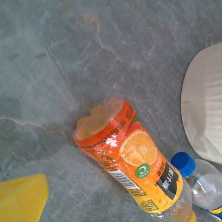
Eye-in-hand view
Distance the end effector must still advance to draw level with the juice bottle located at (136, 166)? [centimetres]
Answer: ~6.3 centimetres
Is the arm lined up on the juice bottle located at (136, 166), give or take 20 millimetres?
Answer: no
